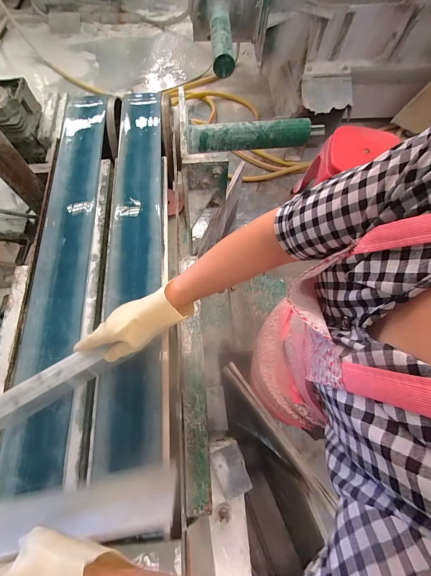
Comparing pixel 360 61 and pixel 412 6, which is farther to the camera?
pixel 360 61

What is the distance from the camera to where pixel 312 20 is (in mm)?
1182

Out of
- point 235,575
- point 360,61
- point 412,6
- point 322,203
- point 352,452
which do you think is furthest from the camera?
point 360,61

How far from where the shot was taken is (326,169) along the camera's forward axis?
1.087 meters

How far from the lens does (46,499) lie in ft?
1.350

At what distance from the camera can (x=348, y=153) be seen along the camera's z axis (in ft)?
3.596

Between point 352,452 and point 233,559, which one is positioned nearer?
point 352,452

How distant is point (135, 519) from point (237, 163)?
5.792 ft

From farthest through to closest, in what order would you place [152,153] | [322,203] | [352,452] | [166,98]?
[166,98] > [152,153] > [322,203] > [352,452]

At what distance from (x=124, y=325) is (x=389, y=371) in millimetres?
304

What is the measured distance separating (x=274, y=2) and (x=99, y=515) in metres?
1.880

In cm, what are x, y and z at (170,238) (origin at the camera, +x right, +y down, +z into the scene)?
(-13.7, -15.4, 76.8)

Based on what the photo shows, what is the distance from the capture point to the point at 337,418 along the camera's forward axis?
25.4 centimetres

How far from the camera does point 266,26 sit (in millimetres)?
1180

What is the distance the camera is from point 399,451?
184 millimetres

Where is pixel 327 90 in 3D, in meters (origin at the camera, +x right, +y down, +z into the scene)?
(0.602, -1.071, 1.361)

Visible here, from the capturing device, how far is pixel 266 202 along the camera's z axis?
1536mm

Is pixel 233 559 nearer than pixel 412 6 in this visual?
Yes

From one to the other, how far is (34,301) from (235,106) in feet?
6.486

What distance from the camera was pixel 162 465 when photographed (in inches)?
16.95

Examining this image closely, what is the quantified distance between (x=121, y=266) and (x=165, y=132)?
0.483 m

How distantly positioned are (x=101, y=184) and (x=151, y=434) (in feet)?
1.866

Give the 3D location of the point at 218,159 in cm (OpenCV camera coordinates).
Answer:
(0.8, -36.6, 71.4)
